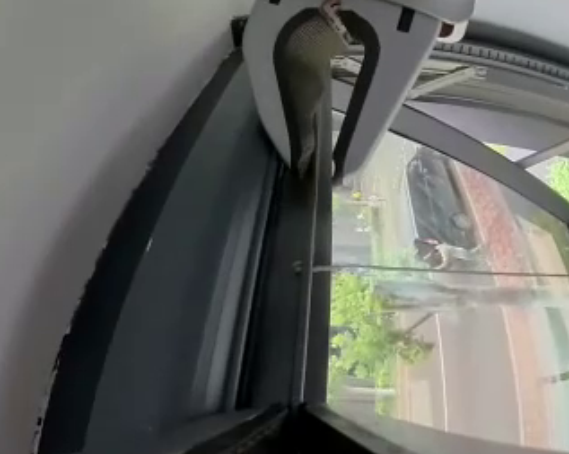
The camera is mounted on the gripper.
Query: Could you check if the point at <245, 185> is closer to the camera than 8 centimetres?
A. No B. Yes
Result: A. No
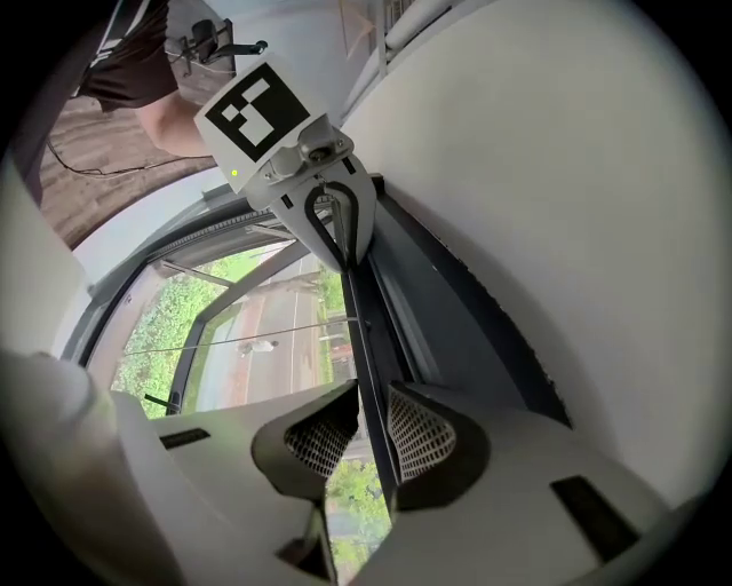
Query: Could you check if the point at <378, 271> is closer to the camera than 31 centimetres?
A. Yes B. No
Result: A. Yes
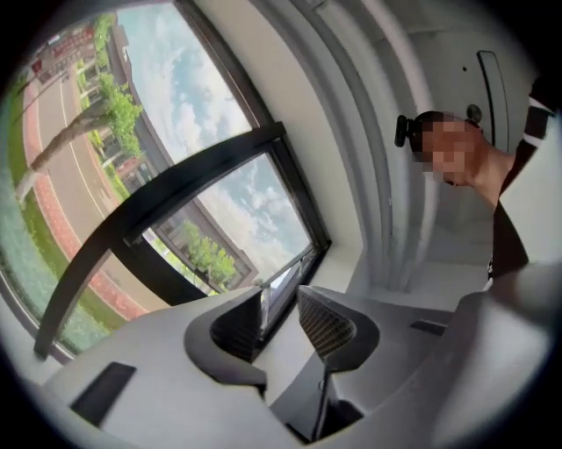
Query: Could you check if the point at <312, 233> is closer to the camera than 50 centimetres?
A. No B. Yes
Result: A. No
